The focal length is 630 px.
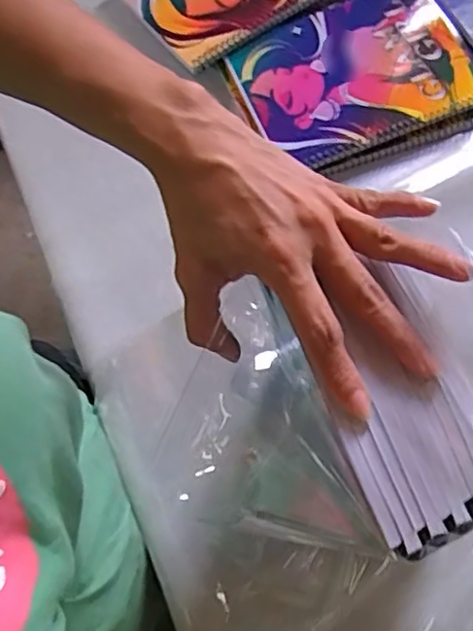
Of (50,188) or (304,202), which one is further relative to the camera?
(50,188)

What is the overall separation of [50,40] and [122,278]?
9.19 inches

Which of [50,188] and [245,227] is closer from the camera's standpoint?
[245,227]

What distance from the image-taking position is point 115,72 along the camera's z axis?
0.307 meters

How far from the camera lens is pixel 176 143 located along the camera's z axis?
297 mm

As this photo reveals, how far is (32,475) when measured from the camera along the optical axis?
0.284 metres

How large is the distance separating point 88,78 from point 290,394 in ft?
0.853

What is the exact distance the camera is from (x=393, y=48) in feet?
1.823

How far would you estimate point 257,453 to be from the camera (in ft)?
1.546

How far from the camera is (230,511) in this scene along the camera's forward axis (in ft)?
1.524

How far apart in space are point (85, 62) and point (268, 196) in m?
0.109

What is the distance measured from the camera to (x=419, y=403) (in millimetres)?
287

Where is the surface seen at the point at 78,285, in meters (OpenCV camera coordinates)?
(-0.126, -0.025, 0.531)

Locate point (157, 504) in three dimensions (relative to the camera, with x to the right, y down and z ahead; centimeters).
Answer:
(-5.6, 13.8, 47.3)

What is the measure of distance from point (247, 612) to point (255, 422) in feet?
0.430

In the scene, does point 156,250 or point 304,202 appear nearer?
point 304,202

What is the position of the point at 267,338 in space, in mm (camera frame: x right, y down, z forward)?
(26, 18, 500)

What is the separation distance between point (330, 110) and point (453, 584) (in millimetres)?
390

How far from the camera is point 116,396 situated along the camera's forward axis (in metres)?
0.501

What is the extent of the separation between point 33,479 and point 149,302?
24.2 cm

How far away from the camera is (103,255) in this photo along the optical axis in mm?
531
